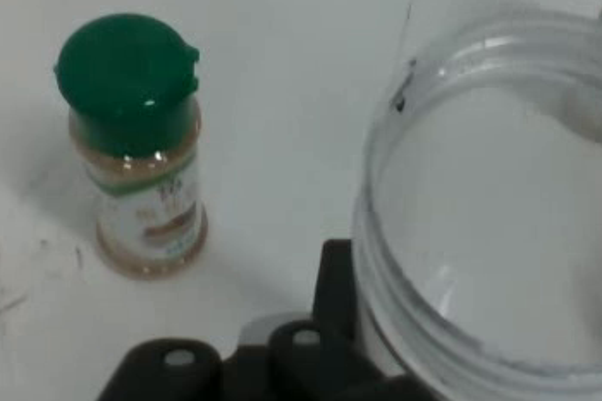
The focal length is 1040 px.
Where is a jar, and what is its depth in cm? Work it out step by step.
Location: (128, 83)
Edge pixels: (78, 148), (196, 142)
Size in the image = sqrt((196 - 78)**2 + (148 - 142)**2) = 118 px
Physical size ~ 3.3 cm
Depth = focal length * physical size / size in the image = 1040 * 3.3 / 118 = 29.1 cm
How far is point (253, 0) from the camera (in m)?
0.427
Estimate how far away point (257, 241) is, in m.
0.368
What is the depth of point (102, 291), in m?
0.353
